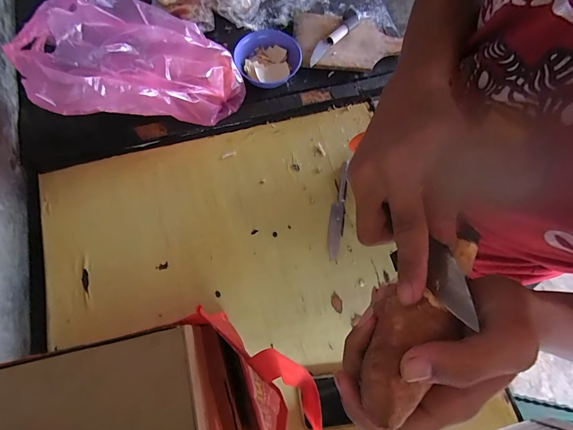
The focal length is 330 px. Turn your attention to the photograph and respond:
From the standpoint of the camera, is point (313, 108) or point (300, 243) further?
point (313, 108)

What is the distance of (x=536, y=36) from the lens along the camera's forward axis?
22.1 centimetres

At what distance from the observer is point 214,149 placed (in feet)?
2.340

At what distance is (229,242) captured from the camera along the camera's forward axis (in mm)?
650

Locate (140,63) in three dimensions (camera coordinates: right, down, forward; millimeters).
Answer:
(-253, -263, 565)

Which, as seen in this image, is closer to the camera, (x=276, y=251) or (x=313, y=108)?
(x=276, y=251)

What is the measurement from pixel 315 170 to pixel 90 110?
430 millimetres

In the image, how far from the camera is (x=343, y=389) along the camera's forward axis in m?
0.199

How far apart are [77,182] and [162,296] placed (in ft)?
0.942

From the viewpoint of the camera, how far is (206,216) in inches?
26.15

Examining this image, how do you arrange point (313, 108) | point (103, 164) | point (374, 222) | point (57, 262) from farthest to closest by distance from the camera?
1. point (313, 108)
2. point (103, 164)
3. point (57, 262)
4. point (374, 222)

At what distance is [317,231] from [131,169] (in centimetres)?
40.6

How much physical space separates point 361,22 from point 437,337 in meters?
0.828

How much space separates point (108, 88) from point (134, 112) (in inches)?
2.84

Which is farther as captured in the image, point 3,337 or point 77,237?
point 77,237

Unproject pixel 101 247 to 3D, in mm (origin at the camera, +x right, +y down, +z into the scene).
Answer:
(-357, 63, 620)

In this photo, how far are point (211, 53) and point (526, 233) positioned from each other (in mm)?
596

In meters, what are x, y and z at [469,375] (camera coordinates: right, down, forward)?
(0.093, 0.081, 0.175)

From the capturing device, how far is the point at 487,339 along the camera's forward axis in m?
0.182

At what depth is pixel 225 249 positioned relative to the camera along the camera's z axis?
0.645 m

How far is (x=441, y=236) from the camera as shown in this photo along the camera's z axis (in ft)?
0.760

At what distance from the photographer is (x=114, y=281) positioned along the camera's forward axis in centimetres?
60.8

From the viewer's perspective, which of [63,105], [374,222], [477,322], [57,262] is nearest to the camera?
[477,322]
